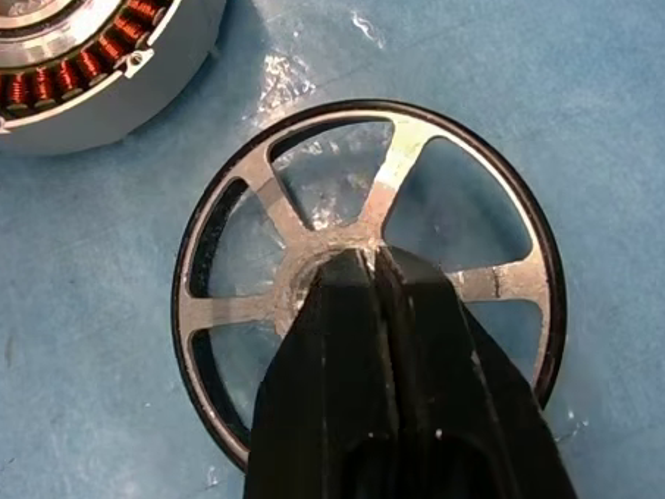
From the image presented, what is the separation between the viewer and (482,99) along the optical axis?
5.55 inches

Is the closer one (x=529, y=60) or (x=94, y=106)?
(x=94, y=106)

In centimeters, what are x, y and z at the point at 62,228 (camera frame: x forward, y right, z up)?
(14.8, -7.0, 0.5)

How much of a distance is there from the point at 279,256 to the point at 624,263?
0.265 feet

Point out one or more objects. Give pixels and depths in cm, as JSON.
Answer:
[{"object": "spoked rotor", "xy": [380, 198], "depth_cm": 12.2}]

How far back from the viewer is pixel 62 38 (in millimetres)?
125

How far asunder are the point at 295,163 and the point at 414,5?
0.051 meters

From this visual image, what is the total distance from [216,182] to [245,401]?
0.051 meters

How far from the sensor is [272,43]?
0.486ft

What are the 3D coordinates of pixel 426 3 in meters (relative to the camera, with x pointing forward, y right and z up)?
(0.144, 0.024, 0.063)

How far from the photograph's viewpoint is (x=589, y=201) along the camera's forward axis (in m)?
0.137

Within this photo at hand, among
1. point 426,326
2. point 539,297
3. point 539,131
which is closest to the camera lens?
point 426,326

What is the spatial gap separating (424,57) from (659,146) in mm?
60

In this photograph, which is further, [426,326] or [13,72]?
[13,72]

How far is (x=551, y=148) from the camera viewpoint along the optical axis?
0.458 feet

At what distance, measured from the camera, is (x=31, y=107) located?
127 millimetres

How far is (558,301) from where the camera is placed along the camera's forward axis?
119mm

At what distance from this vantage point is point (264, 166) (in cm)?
12.7
